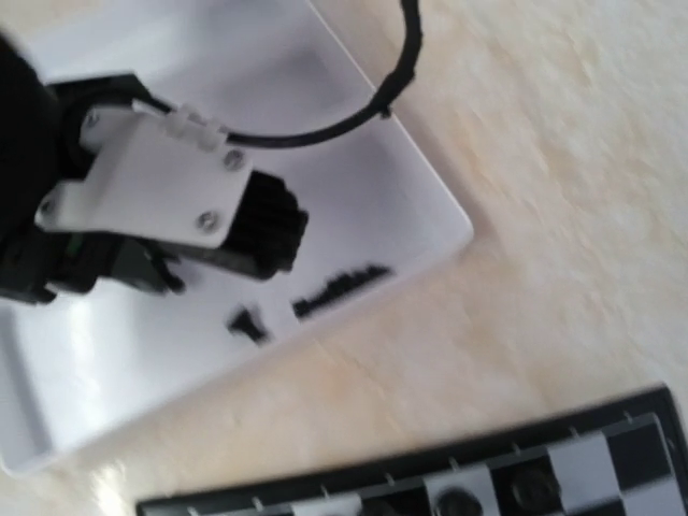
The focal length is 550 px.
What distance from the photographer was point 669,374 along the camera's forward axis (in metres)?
0.28

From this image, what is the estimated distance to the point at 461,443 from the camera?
0.26 metres

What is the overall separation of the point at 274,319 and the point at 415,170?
0.12 meters

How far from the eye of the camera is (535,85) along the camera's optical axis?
35.6 cm

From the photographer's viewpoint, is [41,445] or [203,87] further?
[203,87]

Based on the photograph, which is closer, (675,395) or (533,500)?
(533,500)

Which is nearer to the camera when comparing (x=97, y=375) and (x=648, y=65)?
(x=97, y=375)

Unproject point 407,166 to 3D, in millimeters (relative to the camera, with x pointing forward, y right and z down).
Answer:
(316, 40, -54)

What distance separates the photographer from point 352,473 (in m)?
0.25

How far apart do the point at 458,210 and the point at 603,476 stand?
15.4 centimetres

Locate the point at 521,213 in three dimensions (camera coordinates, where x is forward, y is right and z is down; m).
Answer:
(0.319, 0.110, -0.027)

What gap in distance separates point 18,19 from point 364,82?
0.993 ft

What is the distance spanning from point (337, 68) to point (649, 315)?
0.25 metres

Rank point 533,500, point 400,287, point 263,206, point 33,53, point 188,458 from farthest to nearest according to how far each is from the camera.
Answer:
point 33,53 > point 400,287 > point 188,458 > point 533,500 > point 263,206

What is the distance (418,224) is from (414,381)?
9.0cm

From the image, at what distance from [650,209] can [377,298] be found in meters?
0.19

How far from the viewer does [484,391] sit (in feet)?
0.92

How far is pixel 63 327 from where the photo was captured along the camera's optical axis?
293mm

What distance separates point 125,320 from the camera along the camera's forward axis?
29.5 cm

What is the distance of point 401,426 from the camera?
0.27 m

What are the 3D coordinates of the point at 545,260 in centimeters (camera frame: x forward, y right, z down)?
(30.7, 12.0, 0.1)

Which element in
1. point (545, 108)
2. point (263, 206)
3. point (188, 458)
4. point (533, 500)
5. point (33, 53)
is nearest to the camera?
point (263, 206)

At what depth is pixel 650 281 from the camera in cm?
30.1
